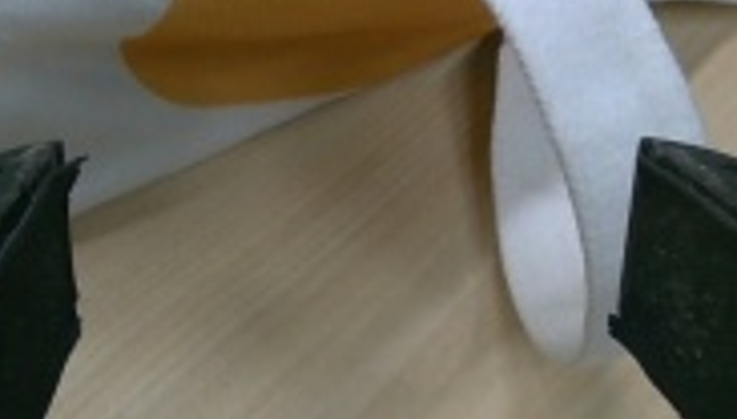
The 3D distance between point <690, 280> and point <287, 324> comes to 0.11 m.
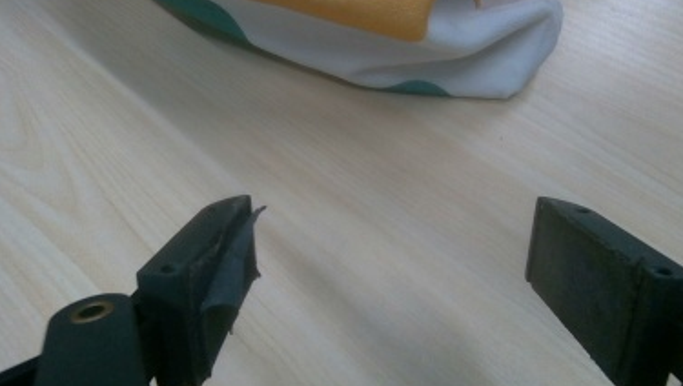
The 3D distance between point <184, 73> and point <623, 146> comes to 0.21 m.
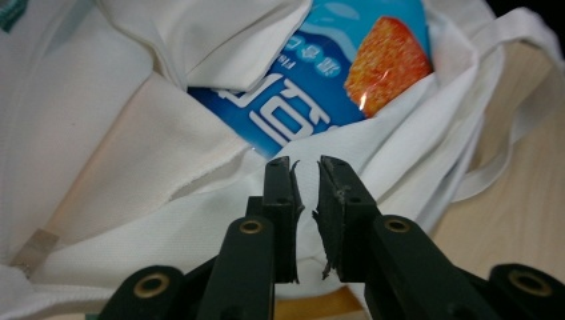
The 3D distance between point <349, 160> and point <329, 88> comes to 0.06 m.
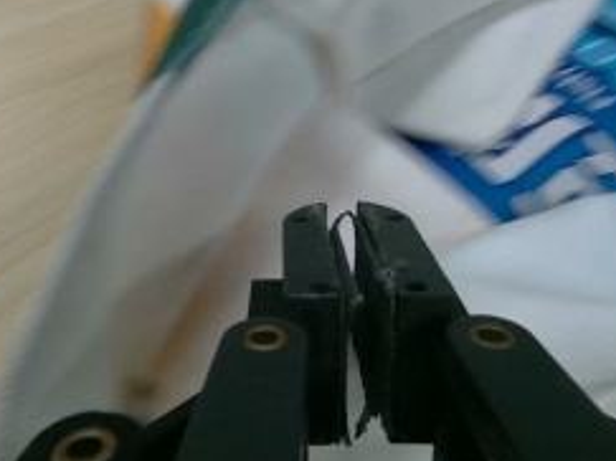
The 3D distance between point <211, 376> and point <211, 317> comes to 0.13 m.
